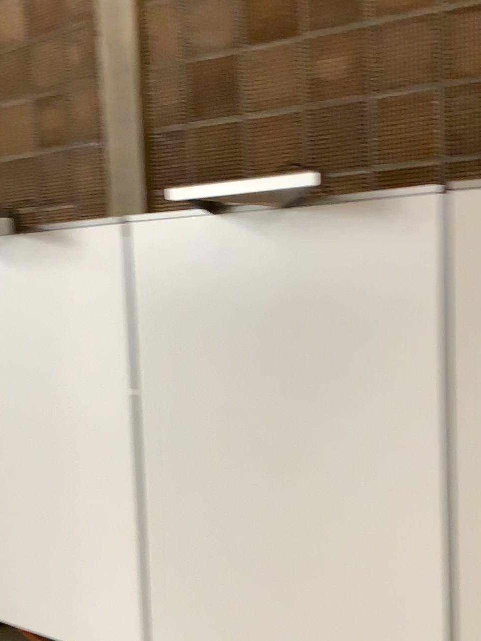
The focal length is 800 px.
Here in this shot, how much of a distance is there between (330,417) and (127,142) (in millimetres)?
1529

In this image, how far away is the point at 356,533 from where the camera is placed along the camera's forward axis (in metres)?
2.68

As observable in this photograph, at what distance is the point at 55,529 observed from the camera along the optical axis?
11.3ft

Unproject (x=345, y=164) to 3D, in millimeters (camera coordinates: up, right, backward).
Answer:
(570, 385, -2962)

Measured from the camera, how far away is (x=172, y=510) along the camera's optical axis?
3061 mm

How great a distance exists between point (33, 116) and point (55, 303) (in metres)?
1.00

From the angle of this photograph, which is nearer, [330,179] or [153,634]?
[330,179]

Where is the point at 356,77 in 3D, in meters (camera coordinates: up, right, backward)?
(0.87, 0.42, -2.93)

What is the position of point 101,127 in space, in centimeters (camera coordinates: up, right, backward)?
(84, -61, -352)

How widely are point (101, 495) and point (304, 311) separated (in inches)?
47.9

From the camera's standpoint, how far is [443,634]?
254 cm

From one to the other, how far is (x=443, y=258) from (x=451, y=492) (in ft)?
2.41

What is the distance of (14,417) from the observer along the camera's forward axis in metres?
3.56

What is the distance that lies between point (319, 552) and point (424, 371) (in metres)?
0.75

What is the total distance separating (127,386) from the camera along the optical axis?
3.13 meters

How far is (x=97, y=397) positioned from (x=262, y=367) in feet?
2.60

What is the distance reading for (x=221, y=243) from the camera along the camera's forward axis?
2.89 m

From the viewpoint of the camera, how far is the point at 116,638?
3.27 m

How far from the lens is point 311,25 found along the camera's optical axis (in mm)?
2996
